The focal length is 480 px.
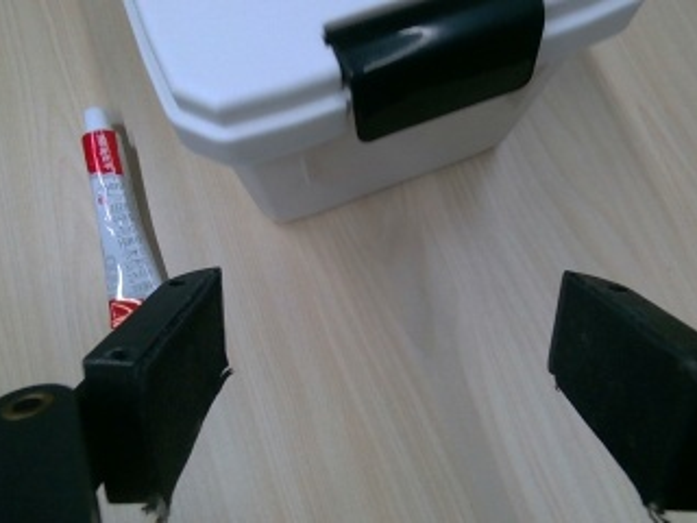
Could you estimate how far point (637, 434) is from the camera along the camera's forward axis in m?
0.075

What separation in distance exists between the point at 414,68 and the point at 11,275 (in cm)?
26.3

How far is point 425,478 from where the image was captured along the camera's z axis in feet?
0.837

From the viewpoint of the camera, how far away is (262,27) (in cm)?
14.4

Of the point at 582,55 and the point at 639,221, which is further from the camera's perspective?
the point at 582,55

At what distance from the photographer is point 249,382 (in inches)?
10.40

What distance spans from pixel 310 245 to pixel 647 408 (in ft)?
0.730

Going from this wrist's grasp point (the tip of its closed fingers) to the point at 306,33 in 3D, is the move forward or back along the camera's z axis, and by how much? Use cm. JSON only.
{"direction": "forward", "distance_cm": 3.1}

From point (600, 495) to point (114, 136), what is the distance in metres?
0.340

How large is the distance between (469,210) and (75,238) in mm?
238

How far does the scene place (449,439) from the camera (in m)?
0.260

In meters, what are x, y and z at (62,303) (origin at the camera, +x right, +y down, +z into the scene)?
(-0.167, 0.025, 0.272)

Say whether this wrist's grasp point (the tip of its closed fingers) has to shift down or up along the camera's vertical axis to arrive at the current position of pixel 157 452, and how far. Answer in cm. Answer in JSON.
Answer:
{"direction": "down", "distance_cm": 2.1}

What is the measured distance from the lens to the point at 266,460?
25.6 centimetres

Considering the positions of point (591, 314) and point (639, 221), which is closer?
point (591, 314)

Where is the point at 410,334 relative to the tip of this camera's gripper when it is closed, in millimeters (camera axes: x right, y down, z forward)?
(28, 35, 159)

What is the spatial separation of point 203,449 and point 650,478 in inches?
9.16

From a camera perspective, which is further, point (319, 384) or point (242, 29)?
point (319, 384)

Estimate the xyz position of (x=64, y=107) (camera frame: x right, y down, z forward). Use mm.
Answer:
(-182, -98, 299)

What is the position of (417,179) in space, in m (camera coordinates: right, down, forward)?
(0.042, -0.050, 0.292)

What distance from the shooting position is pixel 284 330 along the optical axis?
0.271 metres

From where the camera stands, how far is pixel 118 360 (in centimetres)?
6.4

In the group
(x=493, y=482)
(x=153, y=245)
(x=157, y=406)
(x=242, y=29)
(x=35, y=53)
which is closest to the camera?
(x=157, y=406)

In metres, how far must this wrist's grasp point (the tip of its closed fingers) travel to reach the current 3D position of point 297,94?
0.069

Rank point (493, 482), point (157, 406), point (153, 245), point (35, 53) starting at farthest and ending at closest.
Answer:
1. point (35, 53)
2. point (153, 245)
3. point (493, 482)
4. point (157, 406)

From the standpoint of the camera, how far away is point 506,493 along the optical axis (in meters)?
0.254

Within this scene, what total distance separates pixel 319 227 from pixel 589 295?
0.209 m
